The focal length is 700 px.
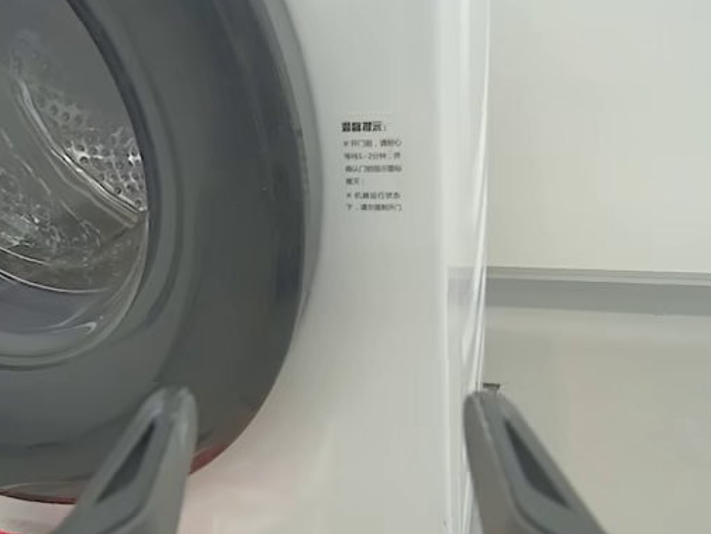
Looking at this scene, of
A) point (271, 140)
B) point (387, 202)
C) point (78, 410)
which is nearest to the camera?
point (271, 140)

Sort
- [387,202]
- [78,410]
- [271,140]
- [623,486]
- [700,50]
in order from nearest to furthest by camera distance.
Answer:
[271,140] < [387,202] < [78,410] < [623,486] < [700,50]

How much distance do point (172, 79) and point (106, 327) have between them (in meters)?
0.178

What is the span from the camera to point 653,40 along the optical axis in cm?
84.9

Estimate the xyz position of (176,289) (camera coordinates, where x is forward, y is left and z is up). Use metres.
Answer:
(0.366, 0.096, -0.012)

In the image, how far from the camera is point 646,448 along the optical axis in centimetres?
79.0

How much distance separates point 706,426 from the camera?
0.820 meters

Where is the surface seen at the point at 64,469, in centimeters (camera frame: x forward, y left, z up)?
(42.4, 18.9, -13.0)

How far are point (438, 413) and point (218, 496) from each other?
0.178 metres

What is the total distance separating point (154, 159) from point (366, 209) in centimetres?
10.7

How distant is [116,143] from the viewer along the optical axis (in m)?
0.402

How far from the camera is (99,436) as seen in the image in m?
0.408

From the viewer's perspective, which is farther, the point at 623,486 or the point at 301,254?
the point at 623,486

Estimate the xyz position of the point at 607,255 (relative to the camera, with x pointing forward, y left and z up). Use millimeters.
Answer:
(996, -344, 13)

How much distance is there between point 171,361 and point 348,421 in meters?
0.115

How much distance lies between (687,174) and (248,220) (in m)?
0.758

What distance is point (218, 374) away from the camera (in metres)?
0.367

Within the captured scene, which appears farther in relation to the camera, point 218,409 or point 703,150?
point 703,150

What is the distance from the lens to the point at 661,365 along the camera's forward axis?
92.6 centimetres

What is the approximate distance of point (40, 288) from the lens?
0.469 m

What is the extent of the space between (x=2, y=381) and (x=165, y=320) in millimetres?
151

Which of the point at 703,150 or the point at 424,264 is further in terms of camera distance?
the point at 703,150

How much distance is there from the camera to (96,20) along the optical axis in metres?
0.315
